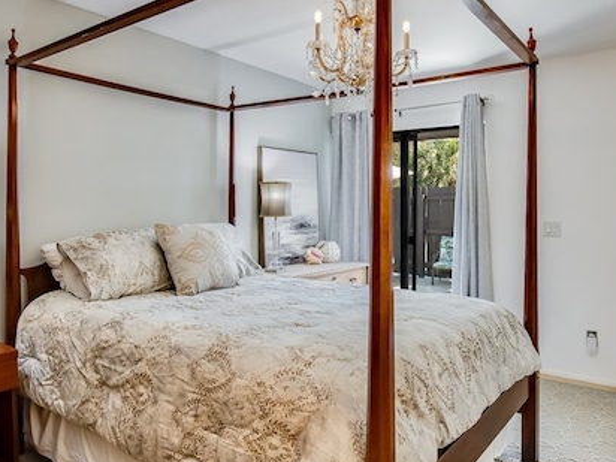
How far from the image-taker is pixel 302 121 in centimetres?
468

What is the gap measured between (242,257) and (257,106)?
45.6 inches

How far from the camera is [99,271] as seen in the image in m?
2.59

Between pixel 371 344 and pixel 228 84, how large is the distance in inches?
121

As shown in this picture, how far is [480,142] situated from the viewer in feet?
13.5

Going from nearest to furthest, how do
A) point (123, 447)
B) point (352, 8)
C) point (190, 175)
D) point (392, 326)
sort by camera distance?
point (392, 326)
point (123, 447)
point (352, 8)
point (190, 175)

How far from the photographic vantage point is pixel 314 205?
4750 millimetres

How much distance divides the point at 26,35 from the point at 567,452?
3.66 metres

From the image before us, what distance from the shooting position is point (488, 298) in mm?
4087

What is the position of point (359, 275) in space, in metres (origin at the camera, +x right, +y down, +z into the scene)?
(0.43, 0.37, 4.22)

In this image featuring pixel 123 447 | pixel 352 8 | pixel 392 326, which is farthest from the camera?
pixel 352 8

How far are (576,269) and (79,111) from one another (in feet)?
11.8

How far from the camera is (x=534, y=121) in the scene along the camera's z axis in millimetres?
2601

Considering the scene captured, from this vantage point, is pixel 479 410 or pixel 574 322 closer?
pixel 479 410

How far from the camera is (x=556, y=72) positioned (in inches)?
151

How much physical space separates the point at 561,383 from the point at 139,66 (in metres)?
3.77

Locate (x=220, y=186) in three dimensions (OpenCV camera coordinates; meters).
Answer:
(-0.67, -0.35, 3.88)

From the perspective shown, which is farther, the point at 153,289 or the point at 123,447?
the point at 153,289

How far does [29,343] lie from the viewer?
2467 mm

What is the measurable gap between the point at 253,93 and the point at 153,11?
2345mm

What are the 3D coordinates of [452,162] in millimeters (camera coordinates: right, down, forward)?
(1304, -627, 4600)

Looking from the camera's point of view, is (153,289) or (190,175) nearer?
(153,289)

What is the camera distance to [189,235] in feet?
9.61
